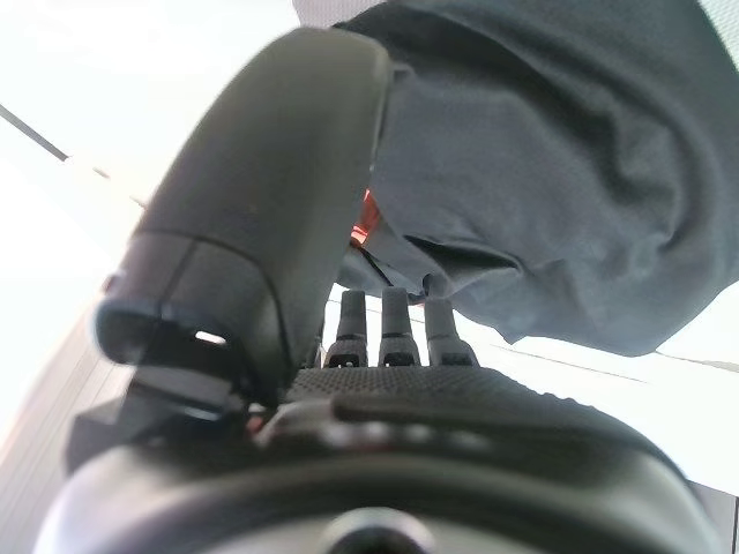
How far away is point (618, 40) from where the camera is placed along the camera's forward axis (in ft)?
0.666

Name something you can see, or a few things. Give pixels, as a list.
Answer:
- dark cloth [543,173]

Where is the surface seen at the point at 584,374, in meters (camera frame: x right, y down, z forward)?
(0.436, 0.179, 0.627)

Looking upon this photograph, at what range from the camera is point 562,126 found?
239 millimetres

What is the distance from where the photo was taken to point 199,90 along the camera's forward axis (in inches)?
14.61

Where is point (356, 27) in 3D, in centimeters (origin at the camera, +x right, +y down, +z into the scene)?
(1.1, -18.1, 25.8)

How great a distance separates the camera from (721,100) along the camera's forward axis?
0.659 feet

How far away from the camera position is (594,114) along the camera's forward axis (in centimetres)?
23.1

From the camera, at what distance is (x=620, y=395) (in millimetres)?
594

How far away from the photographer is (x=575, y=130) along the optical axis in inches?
9.41

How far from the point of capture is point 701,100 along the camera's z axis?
204 millimetres
